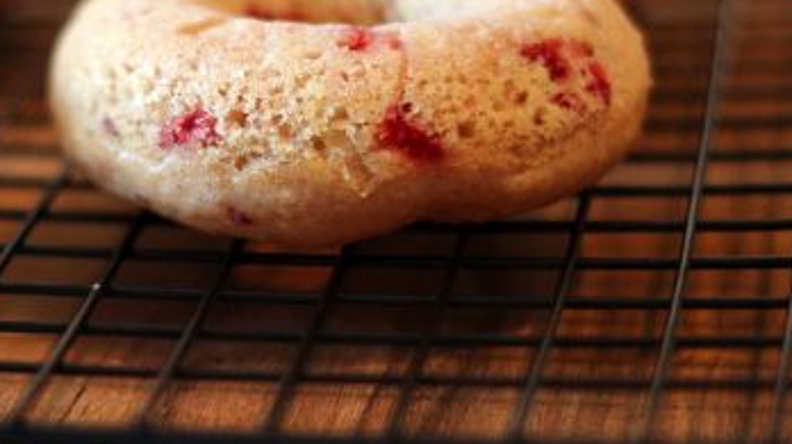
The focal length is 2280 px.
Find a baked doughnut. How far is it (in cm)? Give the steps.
Position in the image: (347, 85)
Opposite edges: (51, 94), (647, 80)
Size in the image = √((647 − 51)² + (94 − 80)²) = 596 px
Real size ≈ 8.0 cm
Depth = focal length × real size ÷ size in the image = 2280 × 8.0 ÷ 596 = 30.6 cm
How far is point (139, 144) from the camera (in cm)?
30.9
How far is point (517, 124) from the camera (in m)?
0.30
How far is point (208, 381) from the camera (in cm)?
29.9
